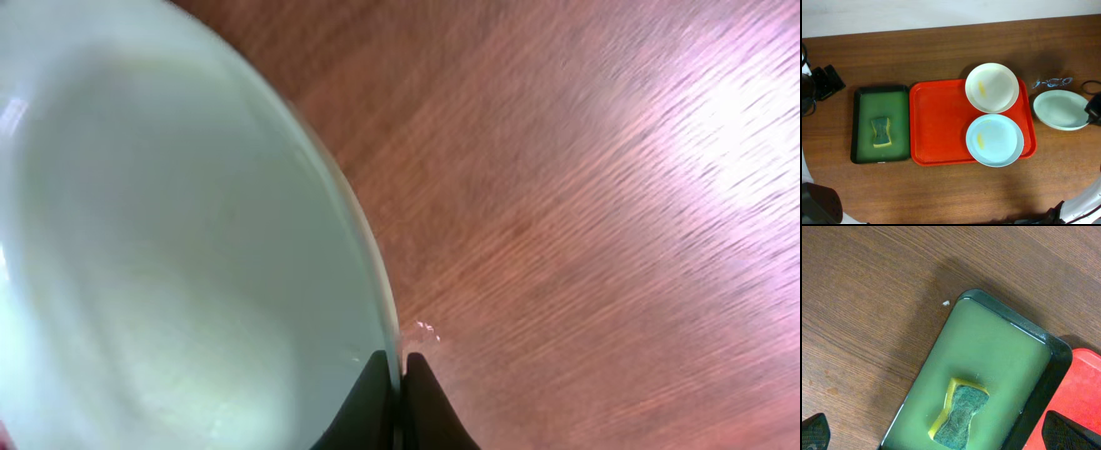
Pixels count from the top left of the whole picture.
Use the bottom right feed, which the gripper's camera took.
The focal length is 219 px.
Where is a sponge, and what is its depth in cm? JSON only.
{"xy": [961, 414], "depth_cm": 29.9}
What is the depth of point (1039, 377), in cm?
33.8
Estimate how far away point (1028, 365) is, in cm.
33.3
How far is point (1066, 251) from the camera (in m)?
0.327
